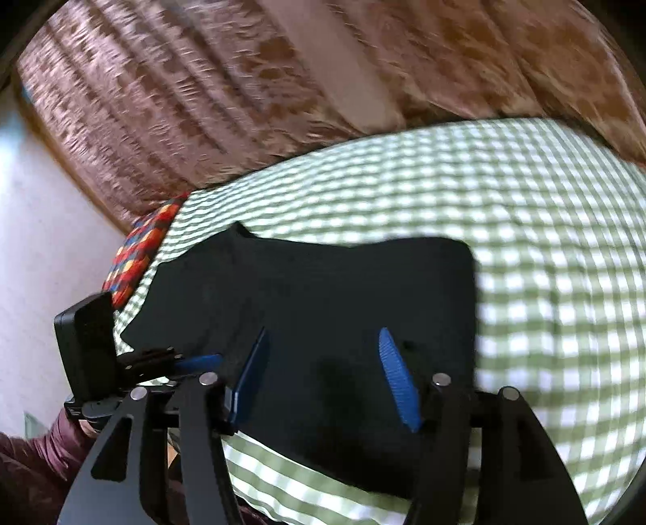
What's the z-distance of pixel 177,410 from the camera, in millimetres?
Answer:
61 millimetres
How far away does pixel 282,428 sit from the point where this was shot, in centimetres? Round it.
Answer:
18 centimetres
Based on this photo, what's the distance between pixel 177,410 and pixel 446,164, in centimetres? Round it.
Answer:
38 centimetres
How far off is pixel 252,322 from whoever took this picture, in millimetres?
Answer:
277 millimetres
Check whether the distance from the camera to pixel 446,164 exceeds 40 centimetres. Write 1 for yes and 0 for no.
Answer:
0
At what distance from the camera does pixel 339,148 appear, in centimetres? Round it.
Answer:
45 centimetres
